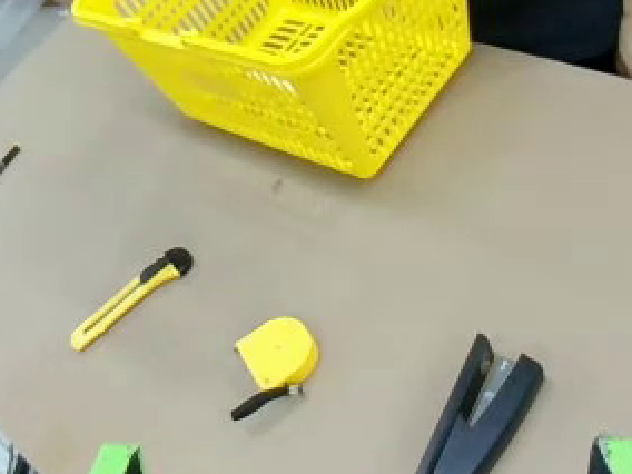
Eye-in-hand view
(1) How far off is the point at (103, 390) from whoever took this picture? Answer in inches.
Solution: The camera is 28.5 in from the point at (103, 390).
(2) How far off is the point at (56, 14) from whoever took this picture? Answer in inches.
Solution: The camera is 126.2 in from the point at (56, 14).
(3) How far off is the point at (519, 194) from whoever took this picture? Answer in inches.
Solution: The camera is 26.5 in from the point at (519, 194).
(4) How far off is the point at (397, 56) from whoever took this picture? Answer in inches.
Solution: The camera is 26.8 in from the point at (397, 56).
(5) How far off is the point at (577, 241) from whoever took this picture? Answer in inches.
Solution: The camera is 24.6 in from the point at (577, 241).
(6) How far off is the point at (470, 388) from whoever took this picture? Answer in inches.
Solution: The camera is 22.0 in from the point at (470, 388).
